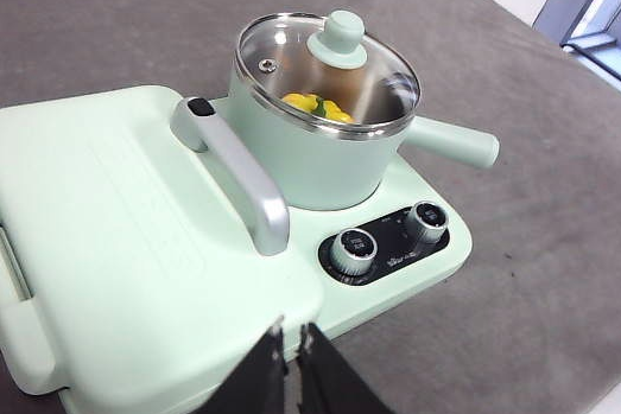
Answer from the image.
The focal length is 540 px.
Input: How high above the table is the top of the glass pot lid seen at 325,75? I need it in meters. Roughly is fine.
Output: 0.19
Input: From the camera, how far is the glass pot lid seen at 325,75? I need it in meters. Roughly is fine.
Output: 0.42
